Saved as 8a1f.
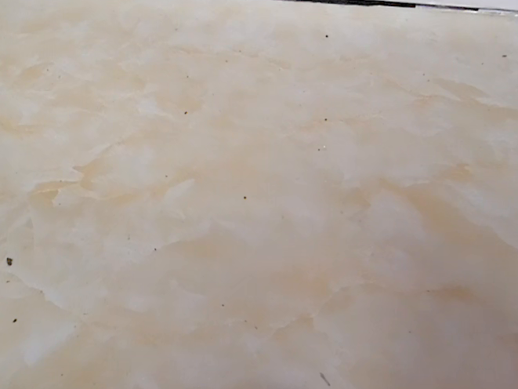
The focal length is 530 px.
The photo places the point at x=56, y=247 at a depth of 22.2 centimetres.
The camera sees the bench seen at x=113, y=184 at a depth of 25.5 centimetres.
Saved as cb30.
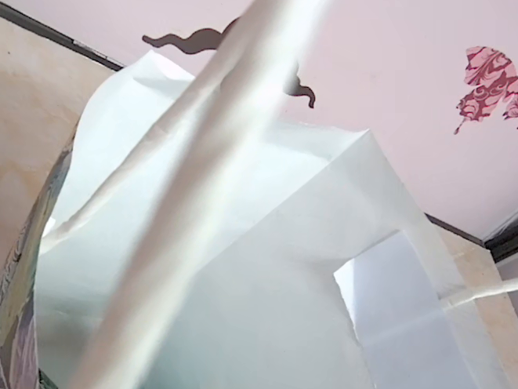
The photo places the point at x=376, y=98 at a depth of 77.7 centimetres.
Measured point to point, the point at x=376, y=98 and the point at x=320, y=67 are 10.4 centimetres apart.
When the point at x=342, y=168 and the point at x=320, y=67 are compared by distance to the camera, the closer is the point at x=342, y=168.
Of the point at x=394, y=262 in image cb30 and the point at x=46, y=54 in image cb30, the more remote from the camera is the point at x=46, y=54 in image cb30.
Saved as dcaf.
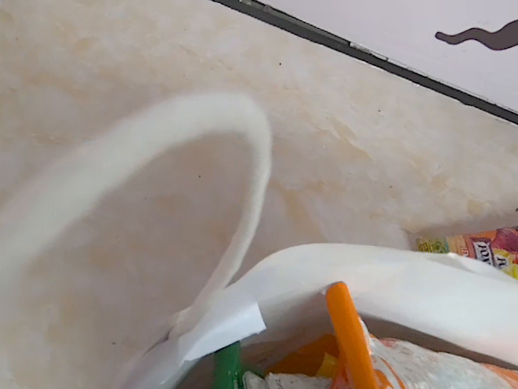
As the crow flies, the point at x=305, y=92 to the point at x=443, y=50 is 17.0 centimetres.
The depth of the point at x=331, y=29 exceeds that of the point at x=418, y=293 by 41.6 centimetres.
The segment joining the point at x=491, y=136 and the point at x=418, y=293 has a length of 44.1 centimetres.
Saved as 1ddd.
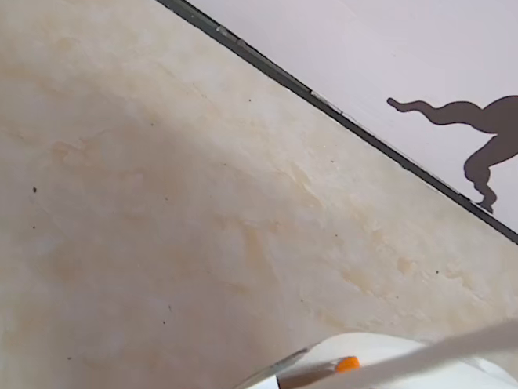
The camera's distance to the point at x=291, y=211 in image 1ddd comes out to 51.9 centimetres.
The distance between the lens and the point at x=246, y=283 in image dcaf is 16.5 centimetres.
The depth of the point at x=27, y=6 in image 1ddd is 45.1 centimetres.
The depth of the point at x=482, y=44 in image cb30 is 74.8 centimetres.
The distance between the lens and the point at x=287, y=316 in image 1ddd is 46.3 centimetres.
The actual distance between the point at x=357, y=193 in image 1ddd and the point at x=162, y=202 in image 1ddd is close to 22.3 centimetres.
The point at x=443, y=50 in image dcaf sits 62.0 centimetres from the camera.
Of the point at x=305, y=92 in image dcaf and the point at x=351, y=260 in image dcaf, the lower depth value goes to the point at x=351, y=260 in image dcaf.
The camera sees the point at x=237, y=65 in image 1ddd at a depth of 56.6 centimetres.
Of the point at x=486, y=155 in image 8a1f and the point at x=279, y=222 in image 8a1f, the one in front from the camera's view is the point at x=279, y=222 in image 8a1f.
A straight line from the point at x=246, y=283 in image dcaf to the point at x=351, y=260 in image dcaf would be 3.5 centimetres long.
